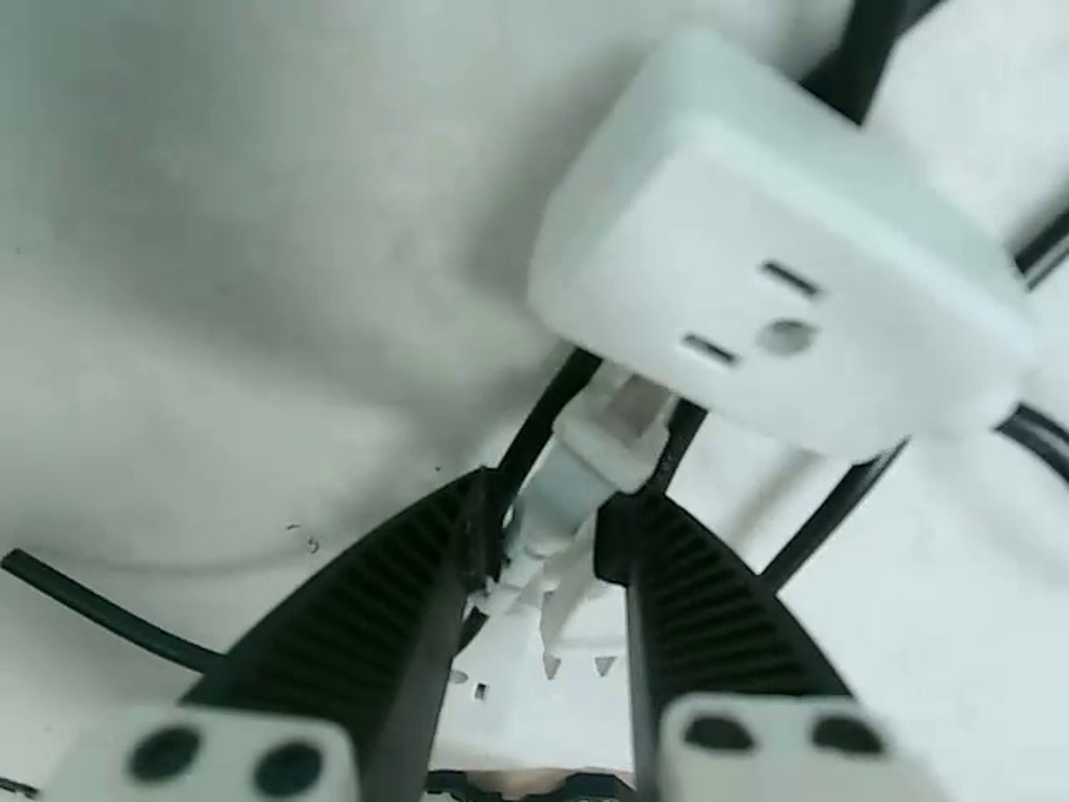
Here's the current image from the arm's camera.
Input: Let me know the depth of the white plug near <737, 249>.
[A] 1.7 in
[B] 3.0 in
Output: B
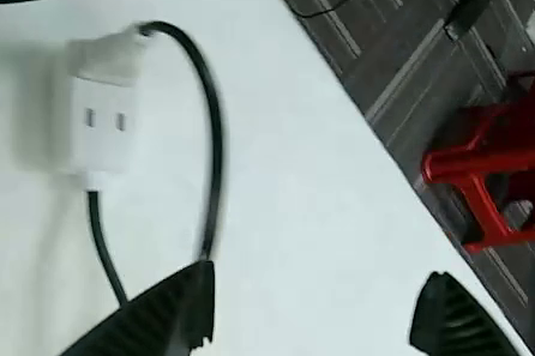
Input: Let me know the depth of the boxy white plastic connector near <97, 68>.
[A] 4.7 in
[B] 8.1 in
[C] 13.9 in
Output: B
